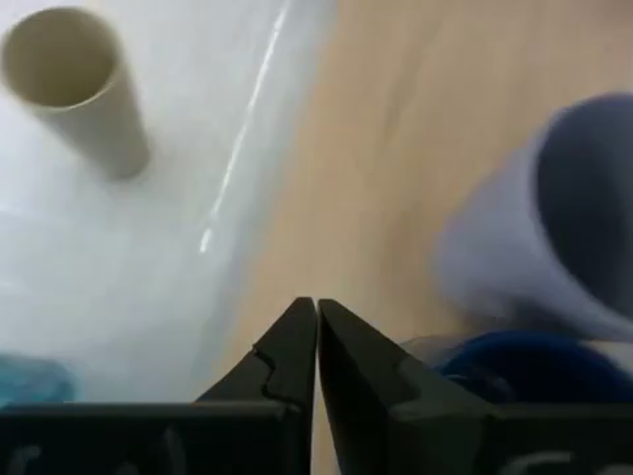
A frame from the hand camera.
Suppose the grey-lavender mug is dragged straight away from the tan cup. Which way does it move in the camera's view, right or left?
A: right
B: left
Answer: A: right
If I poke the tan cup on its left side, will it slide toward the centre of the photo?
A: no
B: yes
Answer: B: yes
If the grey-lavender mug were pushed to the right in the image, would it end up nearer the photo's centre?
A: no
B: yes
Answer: A: no
